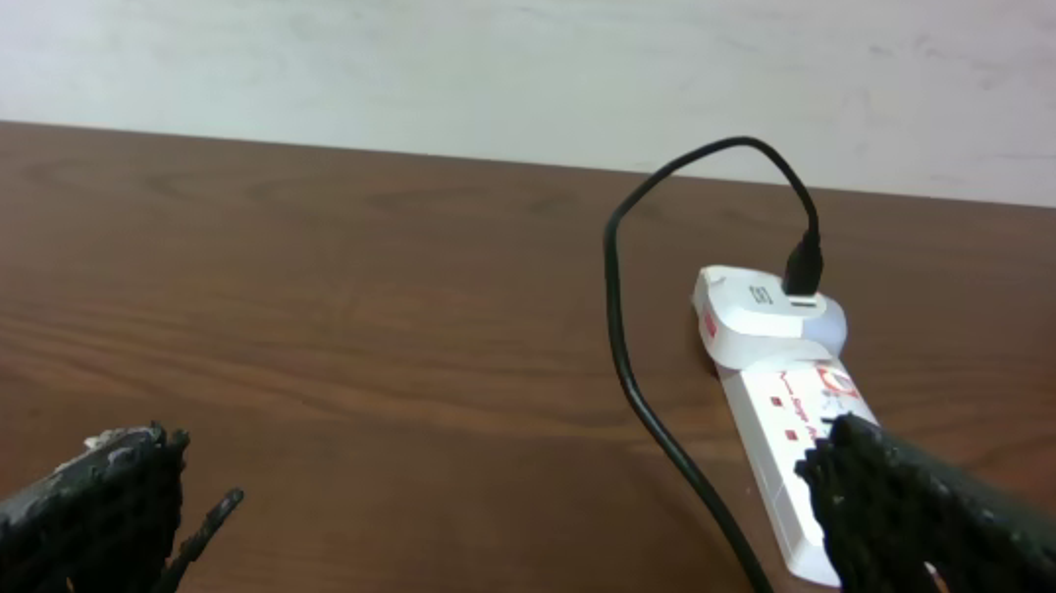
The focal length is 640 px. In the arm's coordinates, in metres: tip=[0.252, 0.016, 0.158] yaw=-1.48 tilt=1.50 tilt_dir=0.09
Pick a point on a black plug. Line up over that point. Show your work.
Black plug: at (805, 275)
Where the gripper would land: below the picture
Error right in the picture ≈ 0.171 m
Error up in the picture ≈ 0.222 m
Picture right, in the arm's axes = (cos(yaw), sin(yaw)) = (cos(-1.48), sin(-1.48)) = (0.091, -0.996)
Picture up, in the arm's axes = (-sin(yaw), cos(yaw)) = (0.996, 0.091)
Move = error right × picture right + error up × picture up = 0.171 × (0.091, -0.996) + 0.222 × (0.996, 0.091) = (0.237, -0.150) m
Goal = tip + move = (0.252, 0.016) + (0.237, -0.150) = (0.489, -0.134) m
Distance to move = √(0.237² + (-0.150)²) = 0.280 m
Lined up before the move (within 0.02 m)? 0.280 ≥ 0.02, so no
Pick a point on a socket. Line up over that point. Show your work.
Socket: at (778, 401)
Where the gripper would land: below the picture
Error right in the picture ≈ 0.148 m
Error up in the picture ≈ 0.174 m
Picture right, in the arm's axes = (cos(yaw), sin(yaw)) = (cos(-1.48), sin(-1.48)) = (0.091, -0.996)
Picture up, in the arm's axes = (-sin(yaw), cos(yaw)) = (0.996, 0.091)
Move = error right × picture right + error up × picture up = 0.148 × (0.091, -0.996) + 0.174 × (0.996, 0.091) = (0.187, -0.132) m
Goal = tip + move = (0.252, 0.016) + (0.187, -0.132) = (0.439, -0.116) m
Distance to move = √(0.187² + (-0.132)²) = 0.229 m
Lined up before the move (within 0.02 m)? 0.229 ≥ 0.02, so no
